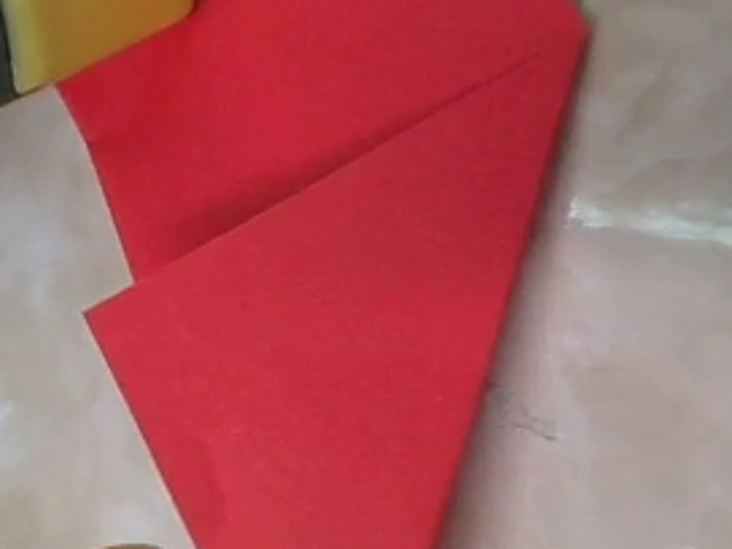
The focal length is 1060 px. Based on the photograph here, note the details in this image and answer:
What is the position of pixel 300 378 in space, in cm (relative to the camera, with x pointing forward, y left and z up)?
(17.5, 1.0, -1.6)

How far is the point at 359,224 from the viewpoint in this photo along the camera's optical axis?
17.3 centimetres

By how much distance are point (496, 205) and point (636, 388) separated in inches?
1.41

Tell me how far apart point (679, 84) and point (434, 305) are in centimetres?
5.2

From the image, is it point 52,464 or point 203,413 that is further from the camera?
point 52,464

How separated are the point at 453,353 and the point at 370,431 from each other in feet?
0.060

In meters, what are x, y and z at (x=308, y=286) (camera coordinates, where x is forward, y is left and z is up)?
(0.175, 0.009, -0.002)

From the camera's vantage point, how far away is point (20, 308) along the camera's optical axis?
241 millimetres

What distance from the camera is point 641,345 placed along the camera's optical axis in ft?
0.518

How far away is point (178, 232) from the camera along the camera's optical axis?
0.664 ft

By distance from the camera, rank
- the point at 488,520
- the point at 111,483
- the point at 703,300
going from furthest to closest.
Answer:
the point at 111,483 > the point at 488,520 > the point at 703,300

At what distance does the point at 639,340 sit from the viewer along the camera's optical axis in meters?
0.158

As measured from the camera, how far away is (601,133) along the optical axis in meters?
0.160

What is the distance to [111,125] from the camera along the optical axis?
207 mm

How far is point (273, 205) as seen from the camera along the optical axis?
0.190 m

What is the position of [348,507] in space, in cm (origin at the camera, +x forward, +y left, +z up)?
(17.5, 0.2, -3.7)

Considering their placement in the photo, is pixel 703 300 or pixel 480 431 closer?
pixel 703 300

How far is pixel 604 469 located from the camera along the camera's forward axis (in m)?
0.162

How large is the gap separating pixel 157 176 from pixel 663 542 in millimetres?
112

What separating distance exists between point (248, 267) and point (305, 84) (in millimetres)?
34

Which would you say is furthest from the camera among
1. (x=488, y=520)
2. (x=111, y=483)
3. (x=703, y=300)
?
(x=111, y=483)

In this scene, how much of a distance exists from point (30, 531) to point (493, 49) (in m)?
0.148
